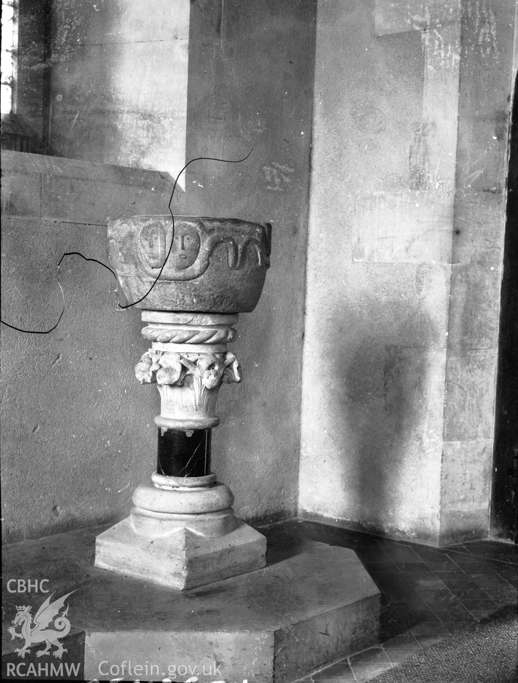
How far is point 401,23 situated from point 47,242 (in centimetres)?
199

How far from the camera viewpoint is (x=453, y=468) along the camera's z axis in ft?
12.1

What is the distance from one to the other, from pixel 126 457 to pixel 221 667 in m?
1.25

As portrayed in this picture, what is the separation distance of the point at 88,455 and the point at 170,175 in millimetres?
1241

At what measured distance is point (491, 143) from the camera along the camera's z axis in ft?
12.1

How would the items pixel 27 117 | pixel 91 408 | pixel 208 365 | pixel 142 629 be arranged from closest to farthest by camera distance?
pixel 142 629 → pixel 208 365 → pixel 91 408 → pixel 27 117

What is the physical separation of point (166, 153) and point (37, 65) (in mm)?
917

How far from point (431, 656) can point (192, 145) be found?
7.28 ft

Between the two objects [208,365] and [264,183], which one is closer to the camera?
[208,365]

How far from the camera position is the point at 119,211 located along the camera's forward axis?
3.22m

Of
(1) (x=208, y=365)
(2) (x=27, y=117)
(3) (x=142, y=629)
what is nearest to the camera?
(3) (x=142, y=629)

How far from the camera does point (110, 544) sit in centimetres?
268

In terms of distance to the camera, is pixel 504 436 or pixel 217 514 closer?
pixel 217 514

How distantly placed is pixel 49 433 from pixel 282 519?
1.47 metres

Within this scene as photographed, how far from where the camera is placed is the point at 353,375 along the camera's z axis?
12.8 feet

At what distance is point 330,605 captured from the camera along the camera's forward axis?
248 centimetres

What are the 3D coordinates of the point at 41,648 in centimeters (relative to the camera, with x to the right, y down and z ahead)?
(-59, 83, 211)

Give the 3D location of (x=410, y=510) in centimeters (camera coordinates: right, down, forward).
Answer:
(73, 81, 376)

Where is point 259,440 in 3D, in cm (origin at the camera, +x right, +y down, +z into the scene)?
(0, 49, 385)

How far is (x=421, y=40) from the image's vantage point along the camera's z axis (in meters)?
3.64

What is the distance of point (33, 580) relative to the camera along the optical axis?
2.54 metres

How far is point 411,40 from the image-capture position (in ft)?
12.1

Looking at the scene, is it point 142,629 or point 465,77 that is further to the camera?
point 465,77
